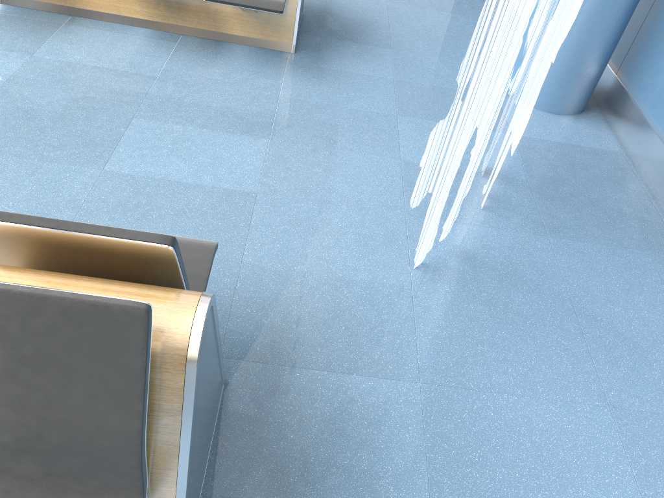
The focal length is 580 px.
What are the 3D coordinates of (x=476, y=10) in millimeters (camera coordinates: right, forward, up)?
(1315, 5243, 2179)

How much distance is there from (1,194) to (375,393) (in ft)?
5.98

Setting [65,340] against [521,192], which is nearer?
[65,340]

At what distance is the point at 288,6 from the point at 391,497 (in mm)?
3219

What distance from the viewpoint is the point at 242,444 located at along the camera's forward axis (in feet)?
6.05

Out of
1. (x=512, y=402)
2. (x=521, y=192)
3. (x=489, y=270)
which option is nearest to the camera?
(x=512, y=402)

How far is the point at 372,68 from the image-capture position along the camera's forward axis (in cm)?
401

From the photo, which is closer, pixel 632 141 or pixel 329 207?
pixel 329 207

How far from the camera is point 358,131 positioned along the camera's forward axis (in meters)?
3.36

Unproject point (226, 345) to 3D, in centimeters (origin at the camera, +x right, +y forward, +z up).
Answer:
(-39, 211, -36)

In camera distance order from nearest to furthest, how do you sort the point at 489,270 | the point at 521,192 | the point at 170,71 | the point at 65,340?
the point at 65,340 → the point at 489,270 → the point at 521,192 → the point at 170,71

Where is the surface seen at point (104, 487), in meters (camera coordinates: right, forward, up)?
(-0.49, 1.25, -0.52)

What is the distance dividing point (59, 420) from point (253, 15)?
3364 millimetres

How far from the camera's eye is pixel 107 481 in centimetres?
123

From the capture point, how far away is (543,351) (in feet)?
7.66

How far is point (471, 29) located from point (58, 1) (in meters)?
3.19

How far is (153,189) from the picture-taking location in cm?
269

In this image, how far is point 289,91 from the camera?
11.8 ft

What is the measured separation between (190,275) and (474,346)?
45.9 inches

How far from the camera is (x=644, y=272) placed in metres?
2.82

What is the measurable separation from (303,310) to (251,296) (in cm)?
22

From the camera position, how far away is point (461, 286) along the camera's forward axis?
254cm

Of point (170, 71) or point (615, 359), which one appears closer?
point (615, 359)
